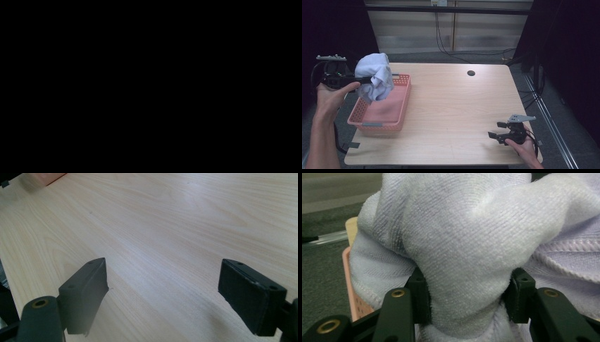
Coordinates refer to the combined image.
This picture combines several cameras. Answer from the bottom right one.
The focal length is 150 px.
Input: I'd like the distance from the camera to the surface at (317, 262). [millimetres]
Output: 1033 mm
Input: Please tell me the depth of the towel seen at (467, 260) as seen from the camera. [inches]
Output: 2.6 in
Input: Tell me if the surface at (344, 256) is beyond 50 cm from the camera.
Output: no
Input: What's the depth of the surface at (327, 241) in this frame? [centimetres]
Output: 112.3 cm
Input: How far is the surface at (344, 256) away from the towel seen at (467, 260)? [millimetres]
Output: 283 mm
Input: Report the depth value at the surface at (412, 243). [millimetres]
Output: 74 mm
